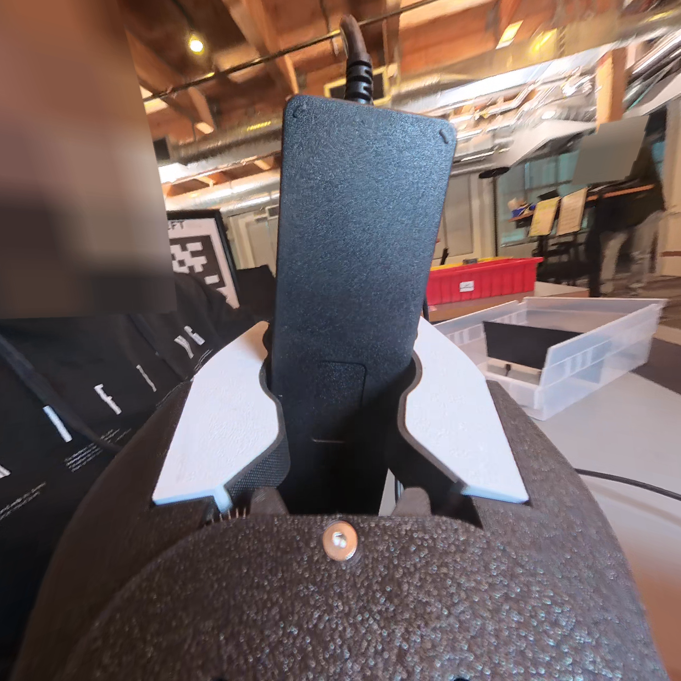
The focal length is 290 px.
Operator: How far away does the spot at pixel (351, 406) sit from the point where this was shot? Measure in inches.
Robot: 3.8 inches
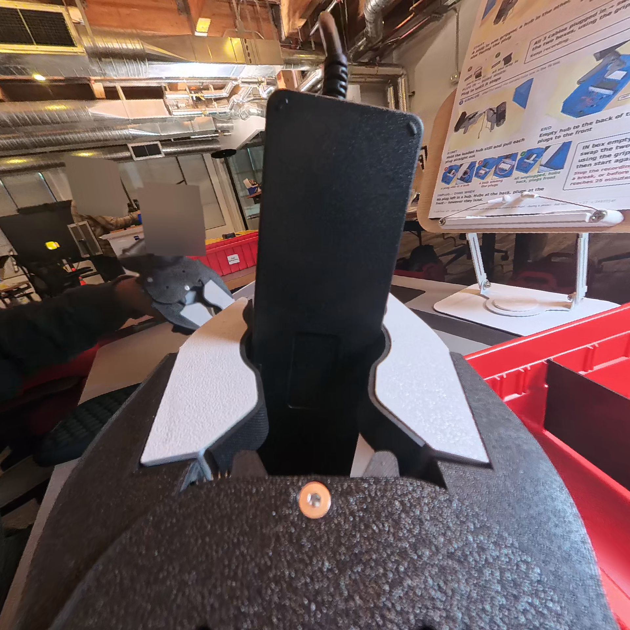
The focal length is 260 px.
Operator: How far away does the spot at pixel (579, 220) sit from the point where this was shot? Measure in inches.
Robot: 11.9 inches
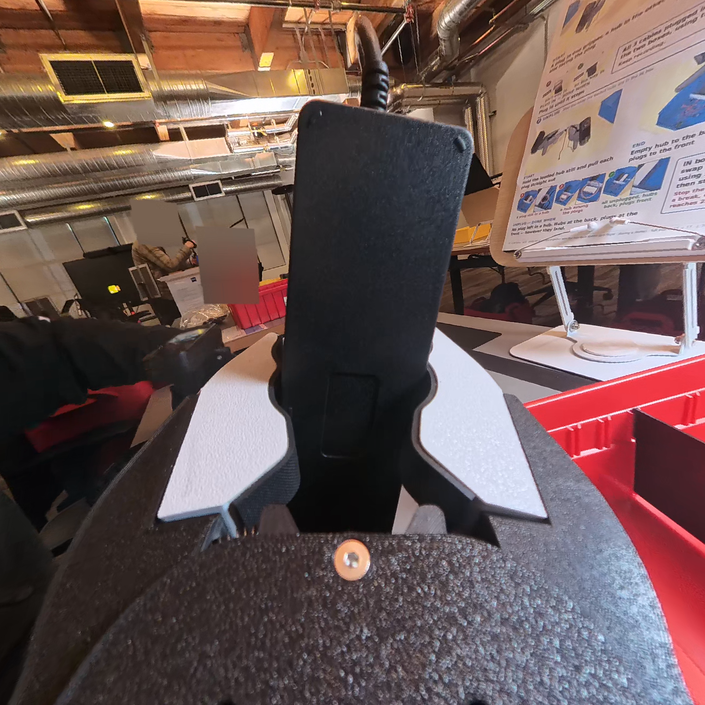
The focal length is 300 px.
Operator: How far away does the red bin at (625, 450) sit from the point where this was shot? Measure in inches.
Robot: 8.8 inches
